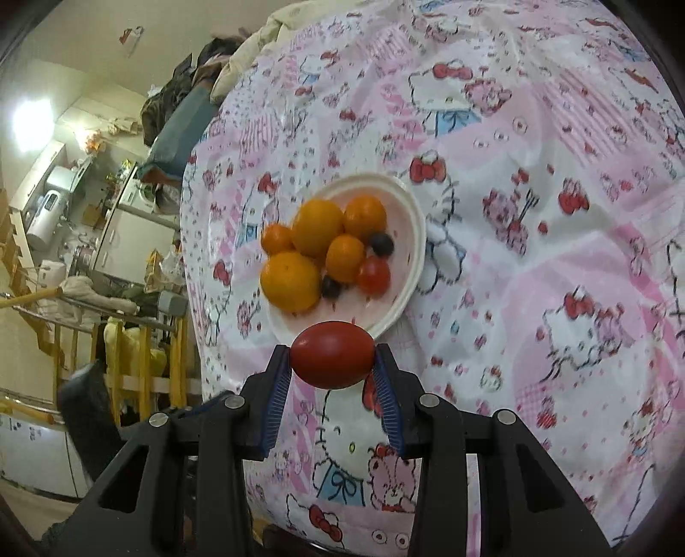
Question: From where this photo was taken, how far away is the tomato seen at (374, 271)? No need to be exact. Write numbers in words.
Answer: twenty-two centimetres

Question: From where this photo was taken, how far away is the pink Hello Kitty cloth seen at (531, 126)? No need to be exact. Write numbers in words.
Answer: fifteen centimetres

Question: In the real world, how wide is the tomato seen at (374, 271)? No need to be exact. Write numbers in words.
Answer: three centimetres

